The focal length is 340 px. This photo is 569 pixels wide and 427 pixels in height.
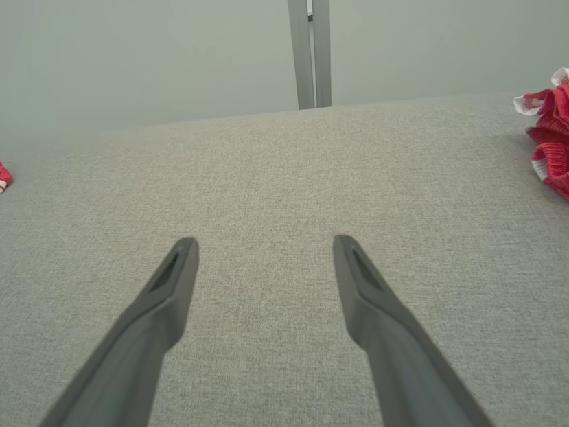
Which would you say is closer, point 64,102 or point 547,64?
point 547,64

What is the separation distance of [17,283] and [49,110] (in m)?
0.754

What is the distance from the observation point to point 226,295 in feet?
0.776

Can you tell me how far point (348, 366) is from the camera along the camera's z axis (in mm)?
197

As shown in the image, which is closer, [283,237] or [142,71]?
[283,237]

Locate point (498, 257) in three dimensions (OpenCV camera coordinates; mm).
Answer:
(143, 30, 238)

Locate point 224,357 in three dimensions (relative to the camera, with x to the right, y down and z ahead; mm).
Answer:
(-37, 90, 207)

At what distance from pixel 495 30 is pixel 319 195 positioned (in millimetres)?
610

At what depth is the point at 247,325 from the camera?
22.0cm

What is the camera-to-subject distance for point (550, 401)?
0.578ft

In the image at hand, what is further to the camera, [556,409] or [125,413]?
[556,409]

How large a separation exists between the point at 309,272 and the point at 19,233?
0.987 feet

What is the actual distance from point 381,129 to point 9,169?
1.673 feet

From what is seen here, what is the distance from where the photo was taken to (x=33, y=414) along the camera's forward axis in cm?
19.6

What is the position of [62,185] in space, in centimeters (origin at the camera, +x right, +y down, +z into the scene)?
(-26.5, -3.4, 38.1)

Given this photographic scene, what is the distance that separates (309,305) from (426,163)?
0.609 feet

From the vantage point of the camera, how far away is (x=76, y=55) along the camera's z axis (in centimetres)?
73.8

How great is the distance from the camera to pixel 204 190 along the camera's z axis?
0.332m

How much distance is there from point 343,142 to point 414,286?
0.196m

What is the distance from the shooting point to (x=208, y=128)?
0.470 metres

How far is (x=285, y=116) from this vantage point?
47.0 centimetres

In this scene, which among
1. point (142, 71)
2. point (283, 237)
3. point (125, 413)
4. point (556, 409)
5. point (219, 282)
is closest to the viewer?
point (125, 413)

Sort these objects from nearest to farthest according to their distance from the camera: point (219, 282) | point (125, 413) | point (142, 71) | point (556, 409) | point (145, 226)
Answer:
point (125, 413) → point (556, 409) → point (219, 282) → point (145, 226) → point (142, 71)
